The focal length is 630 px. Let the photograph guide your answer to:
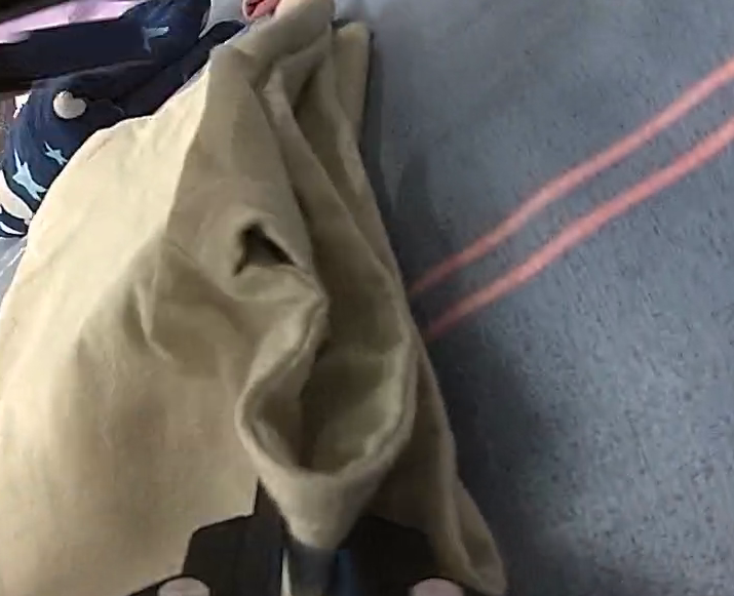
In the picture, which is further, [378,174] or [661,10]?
[378,174]

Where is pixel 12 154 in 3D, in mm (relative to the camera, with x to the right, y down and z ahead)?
(-343, -144, 538)

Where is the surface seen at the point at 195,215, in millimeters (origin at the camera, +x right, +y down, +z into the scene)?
(-41, -20, 145)

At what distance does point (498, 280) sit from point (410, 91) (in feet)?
0.307

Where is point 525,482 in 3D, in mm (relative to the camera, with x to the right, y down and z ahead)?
(29, 33, 108)

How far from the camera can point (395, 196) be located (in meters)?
0.177

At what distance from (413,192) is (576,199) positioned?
0.169 feet

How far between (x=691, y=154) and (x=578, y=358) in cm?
5.0

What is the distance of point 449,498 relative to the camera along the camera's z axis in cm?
10.8

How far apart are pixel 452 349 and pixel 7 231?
27.36 inches

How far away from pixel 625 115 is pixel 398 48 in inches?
4.53

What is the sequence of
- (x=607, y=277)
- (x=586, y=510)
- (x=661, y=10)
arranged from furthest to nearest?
(x=661, y=10) > (x=607, y=277) > (x=586, y=510)

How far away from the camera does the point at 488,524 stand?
10.8 centimetres

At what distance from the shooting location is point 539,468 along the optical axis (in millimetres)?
108

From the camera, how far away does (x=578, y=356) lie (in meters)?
0.115

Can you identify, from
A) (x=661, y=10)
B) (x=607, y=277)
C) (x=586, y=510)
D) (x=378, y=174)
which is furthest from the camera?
(x=378, y=174)

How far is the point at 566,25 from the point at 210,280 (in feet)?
0.400

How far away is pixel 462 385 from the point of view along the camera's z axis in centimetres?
12.9

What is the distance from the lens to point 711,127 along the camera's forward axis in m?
0.117

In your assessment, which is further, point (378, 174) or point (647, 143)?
point (378, 174)

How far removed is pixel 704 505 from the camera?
8.5cm

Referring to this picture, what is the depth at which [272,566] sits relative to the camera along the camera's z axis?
8.9 centimetres

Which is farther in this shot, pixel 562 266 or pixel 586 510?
pixel 562 266
